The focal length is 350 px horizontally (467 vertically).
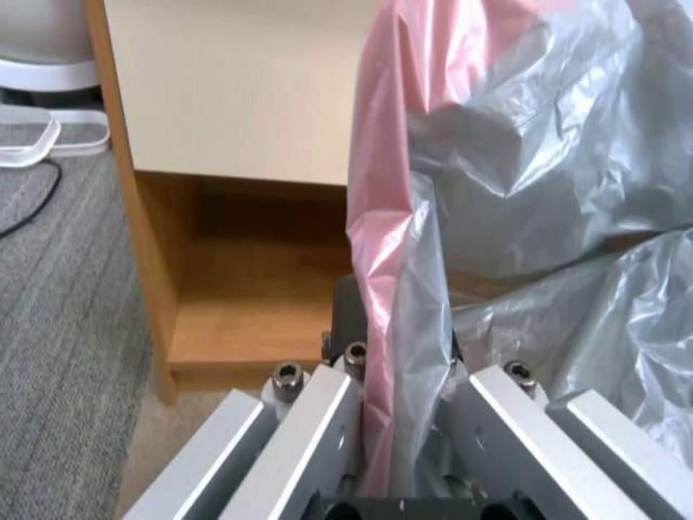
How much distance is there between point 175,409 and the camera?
0.48 metres

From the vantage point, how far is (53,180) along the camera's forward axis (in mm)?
707

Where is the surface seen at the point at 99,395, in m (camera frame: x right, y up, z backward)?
(-0.334, -0.136, -0.473)

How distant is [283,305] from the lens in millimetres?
526

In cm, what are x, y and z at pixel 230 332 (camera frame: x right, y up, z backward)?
(-15.9, -7.3, -48.1)

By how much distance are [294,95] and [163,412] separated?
0.37m

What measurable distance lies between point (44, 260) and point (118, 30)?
504 millimetres

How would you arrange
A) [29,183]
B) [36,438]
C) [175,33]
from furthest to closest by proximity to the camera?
1. [29,183]
2. [36,438]
3. [175,33]

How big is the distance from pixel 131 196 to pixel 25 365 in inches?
13.09

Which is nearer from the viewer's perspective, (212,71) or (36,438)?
(212,71)

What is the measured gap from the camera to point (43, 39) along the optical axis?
75.8 centimetres

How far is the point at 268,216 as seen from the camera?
0.65m

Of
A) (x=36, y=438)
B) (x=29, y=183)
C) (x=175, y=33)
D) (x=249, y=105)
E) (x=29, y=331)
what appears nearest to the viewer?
(x=175, y=33)

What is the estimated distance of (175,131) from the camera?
0.949 feet

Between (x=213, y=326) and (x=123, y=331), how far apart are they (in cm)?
17.1

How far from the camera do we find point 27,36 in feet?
2.44

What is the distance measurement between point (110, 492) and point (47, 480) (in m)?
0.07

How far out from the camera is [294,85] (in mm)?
287

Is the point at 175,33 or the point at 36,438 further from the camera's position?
the point at 36,438

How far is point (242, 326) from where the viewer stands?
0.49 meters

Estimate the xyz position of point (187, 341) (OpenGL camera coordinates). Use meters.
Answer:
(-0.209, -0.078, -0.461)

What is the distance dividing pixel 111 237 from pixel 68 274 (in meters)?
0.09

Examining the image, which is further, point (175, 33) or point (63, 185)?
point (63, 185)
